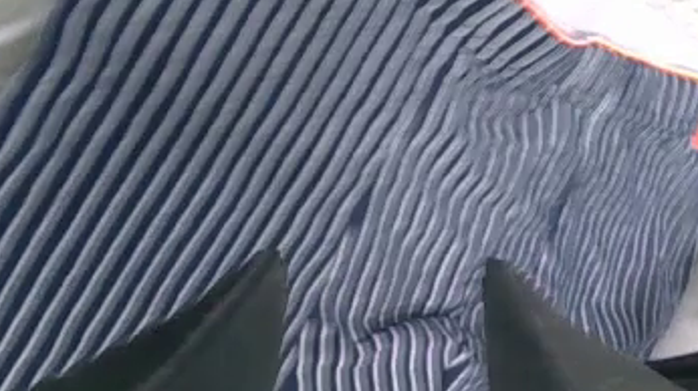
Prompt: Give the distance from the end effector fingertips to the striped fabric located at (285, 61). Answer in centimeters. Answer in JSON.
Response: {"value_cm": 8.2}

